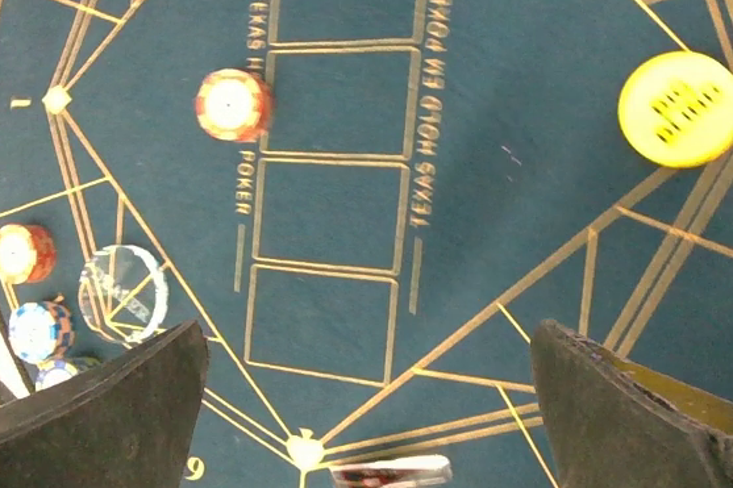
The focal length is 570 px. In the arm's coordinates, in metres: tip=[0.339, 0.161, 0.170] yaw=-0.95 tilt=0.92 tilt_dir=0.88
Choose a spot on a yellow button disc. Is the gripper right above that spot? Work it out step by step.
Yellow button disc: pixel (679, 111)
Spot straight below the gripper: (467, 296)
Error right in the image ≈ 0.100 m
Error up in the image ≈ 0.088 m
Image right, in the arm's axes = (cos(yaw), sin(yaw)) = (cos(-0.95), sin(-0.95)) = (0.582, -0.813)
Image up, in the arm's axes = (-sin(yaw), cos(yaw)) = (0.813, 0.582)
Move = error right * image right + error up * image up = 0.100 * (0.582, -0.813) + 0.088 * (0.813, 0.582) = (0.130, -0.030) m
Target = tip + move = (0.339, 0.161) + (0.130, -0.030) = (0.469, 0.131) m
Length of the move = sqrt(0.130^2 + (-0.030)^2) = 0.133 m
Lined up (within 0.02 m)? 0.133 >= 0.02, so no
